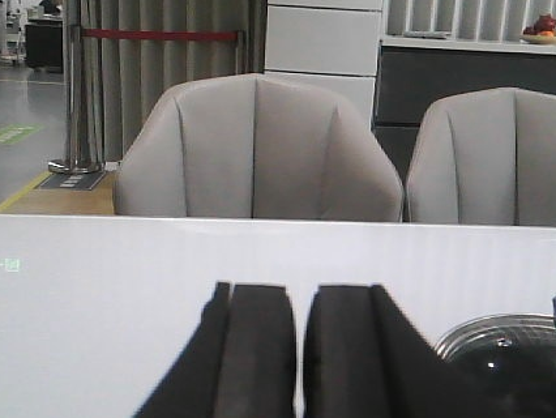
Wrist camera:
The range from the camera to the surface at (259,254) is 772 millimeters.
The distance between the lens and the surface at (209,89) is 1170 millimeters.
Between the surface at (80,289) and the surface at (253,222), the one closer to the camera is the surface at (80,289).
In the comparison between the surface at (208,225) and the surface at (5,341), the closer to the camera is the surface at (5,341).
